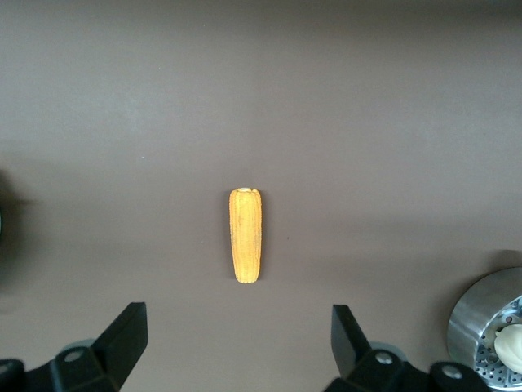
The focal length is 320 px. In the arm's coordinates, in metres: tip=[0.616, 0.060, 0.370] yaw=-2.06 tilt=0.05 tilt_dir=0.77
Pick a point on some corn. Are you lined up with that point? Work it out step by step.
Corn: at (245, 199)
Where the gripper would land: (264, 210)
Offset right in the image ~ -0.027 m
Offset up in the image ~ 0.023 m
Image right, in the arm's axes = (cos(yaw), sin(yaw)) = (cos(-2.06), sin(-2.06)) = (-0.470, -0.883)
Image up, in the arm's axes = (-sin(yaw), cos(yaw)) = (0.883, -0.470)
Move = offset right * image right + offset up * image up = -0.027 * (-0.470, -0.883) + 0.023 * (0.883, -0.470) = (0.033, 0.013) m
New position = tip + move = (0.616, 0.060) + (0.033, 0.013) = (0.649, 0.073) m
Distance to move = sqrt(0.033**2 + 0.013**2) = 0.035 m
Lined up (within 0.02 m)? 0.035 >= 0.02, so no
